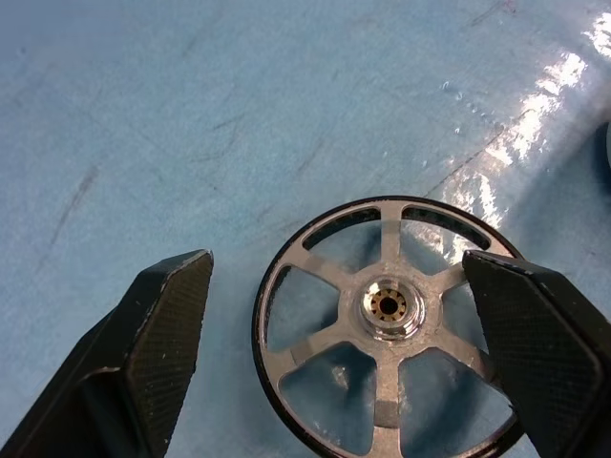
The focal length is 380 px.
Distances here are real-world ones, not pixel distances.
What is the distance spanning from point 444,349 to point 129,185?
0.468 ft

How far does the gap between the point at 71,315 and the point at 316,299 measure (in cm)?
9.9

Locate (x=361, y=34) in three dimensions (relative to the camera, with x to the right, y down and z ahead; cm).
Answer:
(2.8, -10.1, 19.0)

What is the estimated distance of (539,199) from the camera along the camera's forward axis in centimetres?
14.7

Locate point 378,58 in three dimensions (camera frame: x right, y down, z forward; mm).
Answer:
(36, -86, 183)

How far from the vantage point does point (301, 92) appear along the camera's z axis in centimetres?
17.8

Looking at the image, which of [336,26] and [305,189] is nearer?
[305,189]

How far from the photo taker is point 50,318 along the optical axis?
150mm

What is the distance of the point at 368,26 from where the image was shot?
7.55 inches

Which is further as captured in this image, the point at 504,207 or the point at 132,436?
the point at 504,207

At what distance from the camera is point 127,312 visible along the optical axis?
6.8 cm

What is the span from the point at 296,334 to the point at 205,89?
127mm

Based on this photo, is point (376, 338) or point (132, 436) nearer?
point (132, 436)

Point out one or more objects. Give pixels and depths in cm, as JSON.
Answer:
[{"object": "rotor", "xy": [387, 324], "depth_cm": 10.4}]

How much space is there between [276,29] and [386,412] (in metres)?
0.186

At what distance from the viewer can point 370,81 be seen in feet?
0.583

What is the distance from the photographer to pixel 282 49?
0.623 feet

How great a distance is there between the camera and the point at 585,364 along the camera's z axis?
5.9cm
